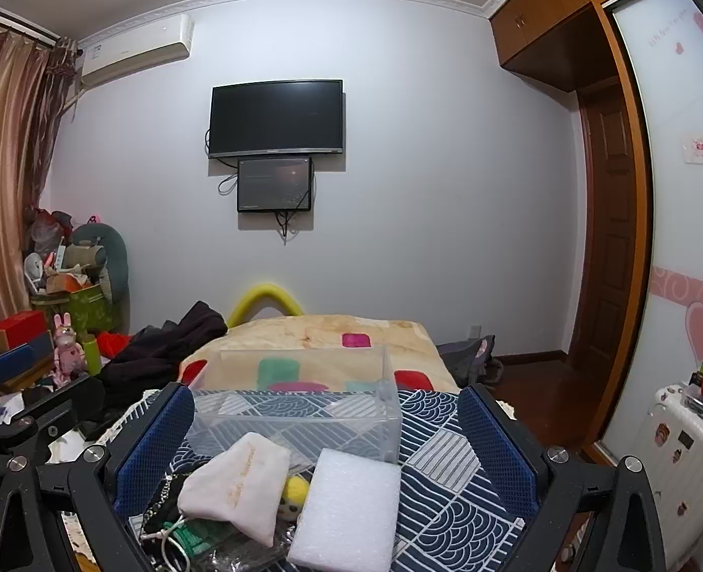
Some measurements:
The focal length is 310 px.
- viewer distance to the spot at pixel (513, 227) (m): 1.79
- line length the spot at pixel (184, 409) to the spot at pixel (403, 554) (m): 0.25
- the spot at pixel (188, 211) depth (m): 1.59
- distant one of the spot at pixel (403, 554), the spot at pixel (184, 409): spot at pixel (403, 554)
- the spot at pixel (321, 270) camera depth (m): 1.74
